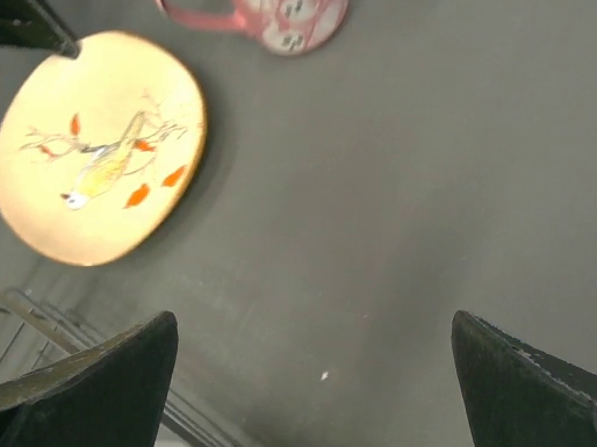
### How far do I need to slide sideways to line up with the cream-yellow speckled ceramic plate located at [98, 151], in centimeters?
Estimate: 19.2 cm left.

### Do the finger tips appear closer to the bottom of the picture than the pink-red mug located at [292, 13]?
Yes.

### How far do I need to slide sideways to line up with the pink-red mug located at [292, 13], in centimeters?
Estimate: 2.0 cm left.

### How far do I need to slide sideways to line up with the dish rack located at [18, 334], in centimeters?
Estimate: 26.5 cm left.

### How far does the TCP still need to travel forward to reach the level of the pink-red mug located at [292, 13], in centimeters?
About 26.0 cm.

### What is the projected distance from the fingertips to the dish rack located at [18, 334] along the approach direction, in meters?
Approximately 0.123 m.

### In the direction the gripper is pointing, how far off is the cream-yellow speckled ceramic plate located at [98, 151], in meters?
0.243 m.

